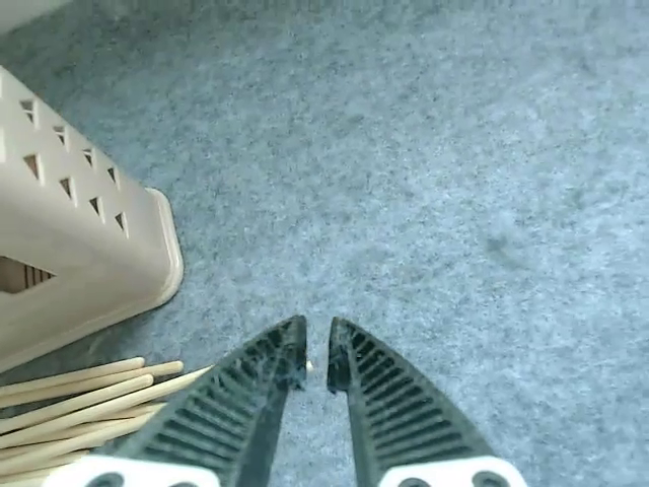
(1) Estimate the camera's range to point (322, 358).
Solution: 20.9 cm or so.
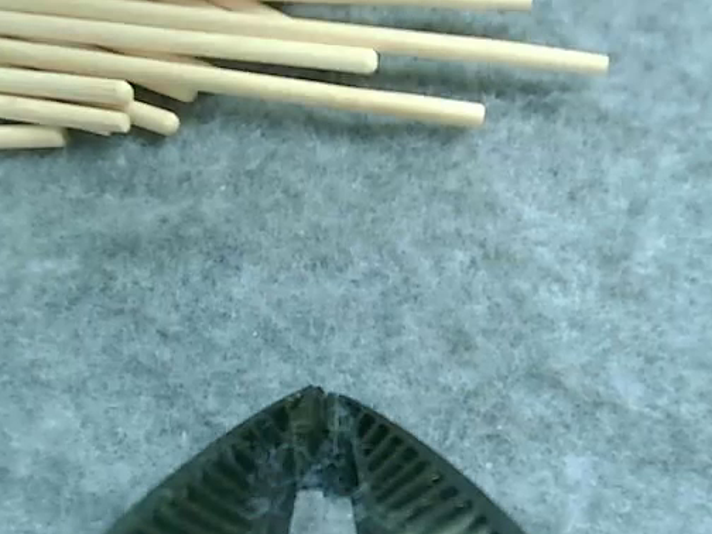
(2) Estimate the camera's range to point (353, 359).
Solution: 14.4 cm or so.
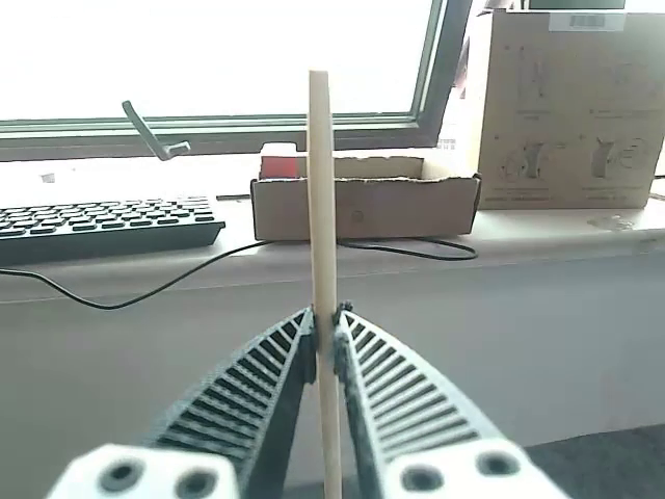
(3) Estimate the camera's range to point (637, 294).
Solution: 50.2 cm or so.
